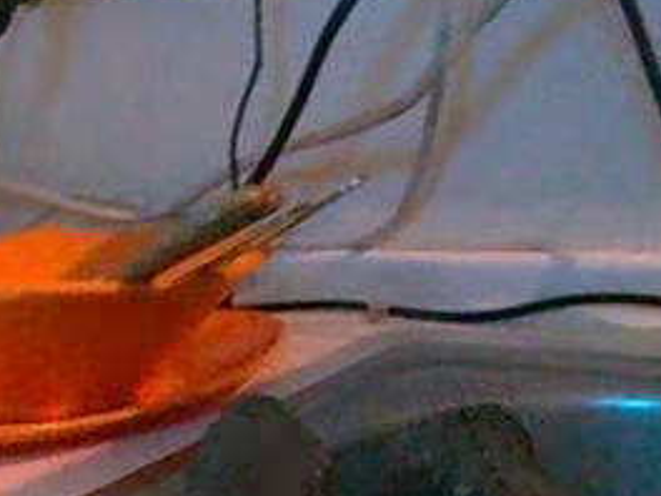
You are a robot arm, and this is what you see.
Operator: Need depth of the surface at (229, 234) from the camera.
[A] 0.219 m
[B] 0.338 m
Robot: B
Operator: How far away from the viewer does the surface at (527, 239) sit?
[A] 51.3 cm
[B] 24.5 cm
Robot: A
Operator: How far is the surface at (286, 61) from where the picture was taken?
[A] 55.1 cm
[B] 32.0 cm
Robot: A
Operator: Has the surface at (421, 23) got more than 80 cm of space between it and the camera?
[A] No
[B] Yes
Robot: A
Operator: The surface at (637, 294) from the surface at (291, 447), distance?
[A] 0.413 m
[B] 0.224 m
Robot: A
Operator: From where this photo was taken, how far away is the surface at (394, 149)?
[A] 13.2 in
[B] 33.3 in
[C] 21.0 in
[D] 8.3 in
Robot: C
